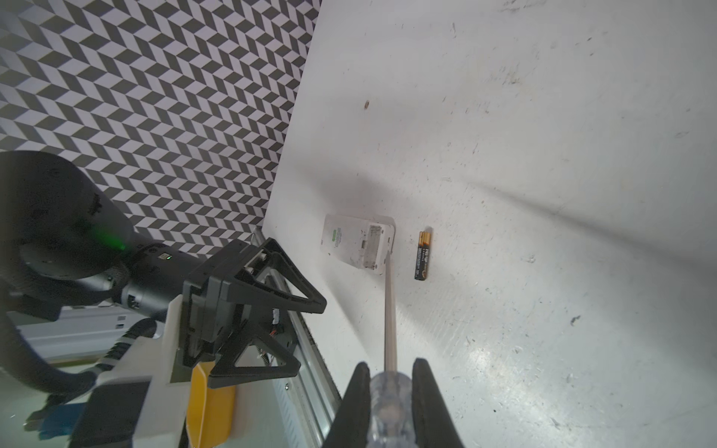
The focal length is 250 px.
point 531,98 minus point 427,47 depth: -9.2 cm.
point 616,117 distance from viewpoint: 14.6 cm.
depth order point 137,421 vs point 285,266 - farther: Point 285,266.
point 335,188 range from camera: 38.5 cm.
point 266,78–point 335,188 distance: 40.1 cm.
